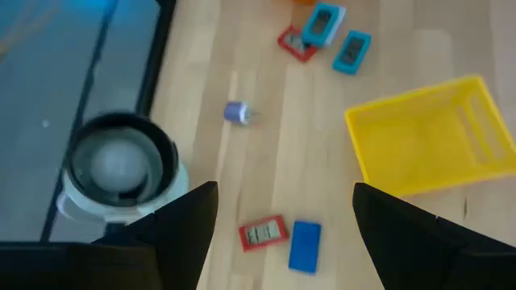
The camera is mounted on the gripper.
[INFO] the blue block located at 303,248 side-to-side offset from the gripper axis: right 1.7 in
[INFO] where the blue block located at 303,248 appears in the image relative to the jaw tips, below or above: below
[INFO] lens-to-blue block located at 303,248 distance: 13.0 in
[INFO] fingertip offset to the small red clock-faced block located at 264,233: left 0.2 in / down 6.9 in / forward 7.7 in
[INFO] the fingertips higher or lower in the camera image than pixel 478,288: higher
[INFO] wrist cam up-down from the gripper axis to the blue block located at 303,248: down 7.0 in
